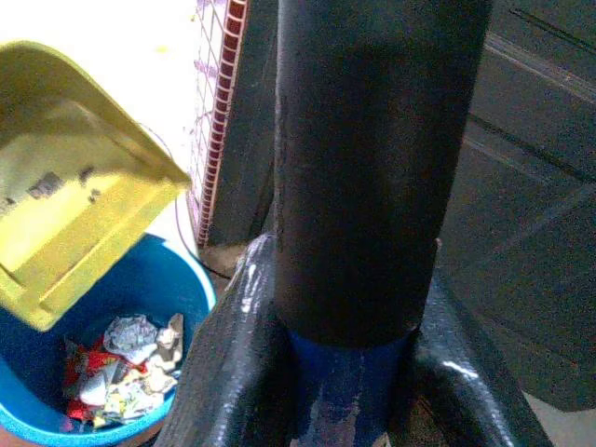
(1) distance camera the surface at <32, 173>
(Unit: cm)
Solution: 48.2
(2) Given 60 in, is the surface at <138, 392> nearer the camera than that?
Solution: yes
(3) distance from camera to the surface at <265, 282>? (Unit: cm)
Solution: 6.7
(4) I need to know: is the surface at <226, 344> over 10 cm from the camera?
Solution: no
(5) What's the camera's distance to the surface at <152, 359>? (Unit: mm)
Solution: 693
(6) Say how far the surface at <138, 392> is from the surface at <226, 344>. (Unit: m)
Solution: 0.717
